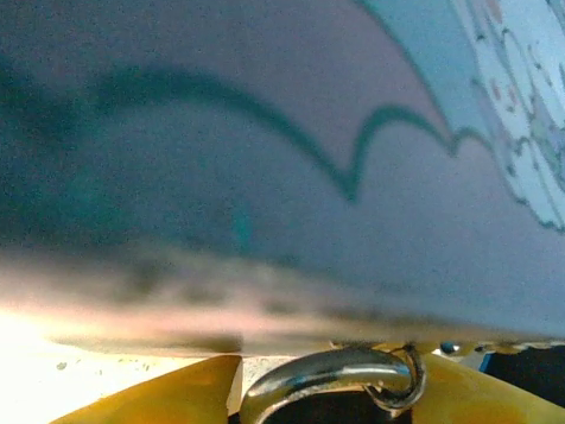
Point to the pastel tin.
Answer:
(287, 127)

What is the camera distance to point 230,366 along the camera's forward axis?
83 millimetres

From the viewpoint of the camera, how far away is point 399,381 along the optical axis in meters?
0.07

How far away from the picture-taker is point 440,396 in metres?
0.07

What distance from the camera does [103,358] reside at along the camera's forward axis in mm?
169

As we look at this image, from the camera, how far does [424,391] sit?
0.07 m

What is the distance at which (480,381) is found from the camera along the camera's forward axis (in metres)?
0.07

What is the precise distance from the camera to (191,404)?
71 mm

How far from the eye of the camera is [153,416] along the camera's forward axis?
7.1 cm
